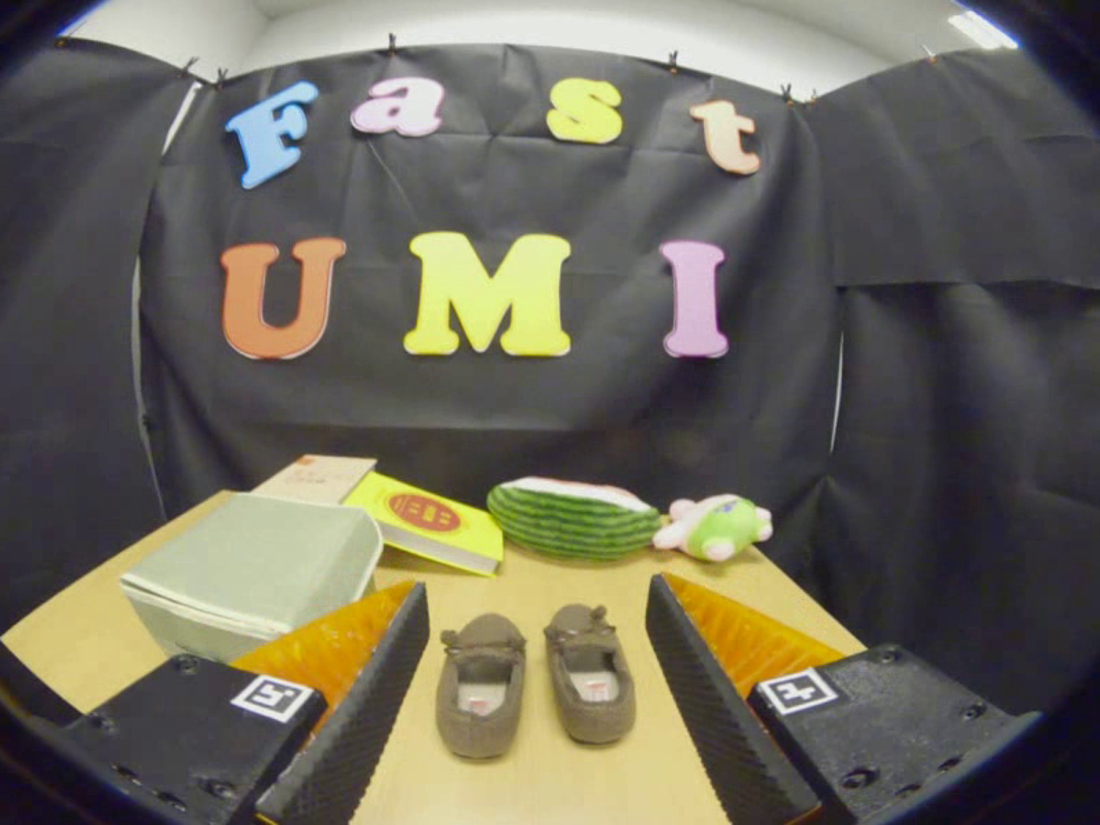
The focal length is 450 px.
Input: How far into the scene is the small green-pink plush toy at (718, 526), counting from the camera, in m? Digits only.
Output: 0.680
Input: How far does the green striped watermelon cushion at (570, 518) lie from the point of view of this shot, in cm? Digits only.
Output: 71.5
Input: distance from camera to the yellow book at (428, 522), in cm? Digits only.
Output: 71.8
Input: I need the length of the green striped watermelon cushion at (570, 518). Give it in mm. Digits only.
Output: 298
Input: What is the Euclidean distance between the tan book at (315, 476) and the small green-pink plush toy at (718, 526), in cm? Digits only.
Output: 72.0
